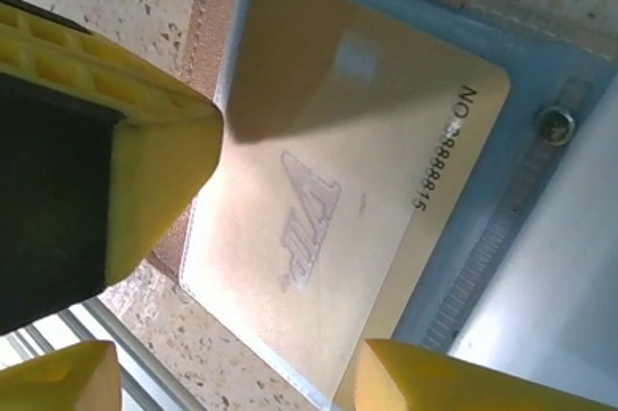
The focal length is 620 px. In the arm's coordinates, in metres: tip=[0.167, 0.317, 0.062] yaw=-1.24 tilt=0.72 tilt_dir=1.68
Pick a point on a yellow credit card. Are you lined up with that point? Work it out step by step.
Yellow credit card: pixel (361, 118)
Spot straight below the gripper: (372, 266)
Error right in the image: about -0.004 m
Error up in the image: about 0.030 m
Image right, in the arm's axes = (cos(yaw), sin(yaw)) = (cos(-1.24), sin(-1.24)) = (0.325, -0.946)
Image up, in the arm's axes = (-sin(yaw), cos(yaw)) = (0.946, 0.325)
Move = error right * image right + error up * image up = -0.004 * (0.325, -0.946) + 0.030 * (0.946, 0.325) = (0.027, 0.014) m
Target = tip + move = (0.167, 0.317) + (0.027, 0.014) = (0.194, 0.331) m
Length of the move = sqrt(0.027^2 + 0.014^2) = 0.030 m
Lined up (within 0.02 m)? 0.030 >= 0.02, so no
